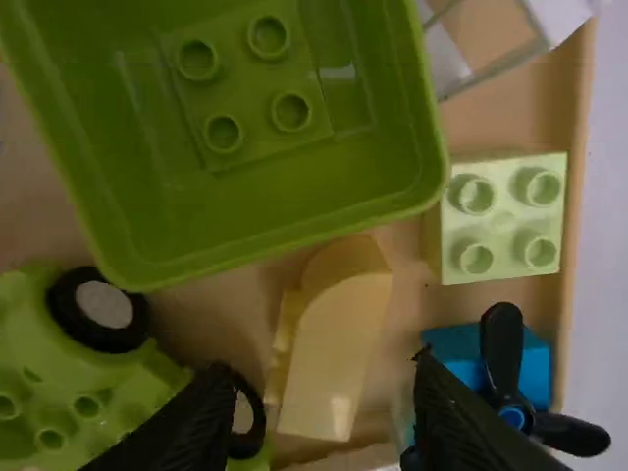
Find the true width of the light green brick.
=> 3.2 centimeters.
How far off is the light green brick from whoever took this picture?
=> 9.6 centimeters.
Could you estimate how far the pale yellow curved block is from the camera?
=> 9.2 centimeters.
